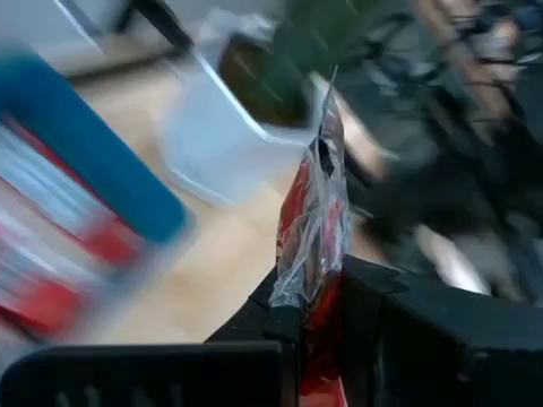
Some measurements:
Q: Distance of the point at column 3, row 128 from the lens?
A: The point at column 3, row 128 sits about 0.298 m away.
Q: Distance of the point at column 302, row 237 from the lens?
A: The point at column 302, row 237 sits about 0.091 m away.
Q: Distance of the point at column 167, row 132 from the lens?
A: The point at column 167, row 132 sits about 0.377 m away.
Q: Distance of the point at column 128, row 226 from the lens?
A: The point at column 128, row 226 sits about 0.321 m away.
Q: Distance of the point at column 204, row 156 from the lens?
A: The point at column 204, row 156 sits about 0.348 m away.
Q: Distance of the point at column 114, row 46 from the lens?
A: The point at column 114, row 46 sits about 0.427 m away.
